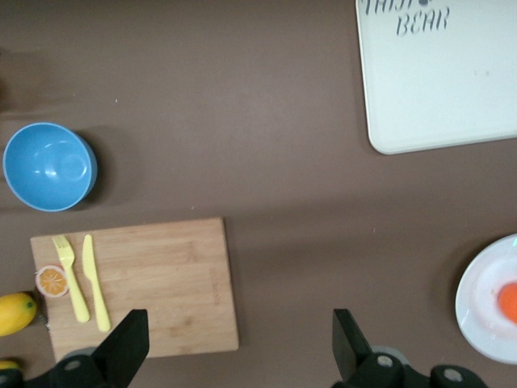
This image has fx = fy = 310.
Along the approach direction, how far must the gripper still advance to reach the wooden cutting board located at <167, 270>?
Approx. 0.358 m.
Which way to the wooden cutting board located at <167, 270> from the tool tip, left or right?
Easy: left.
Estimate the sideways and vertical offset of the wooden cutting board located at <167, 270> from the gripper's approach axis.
It's 0.149 m to the left and 0.093 m down.
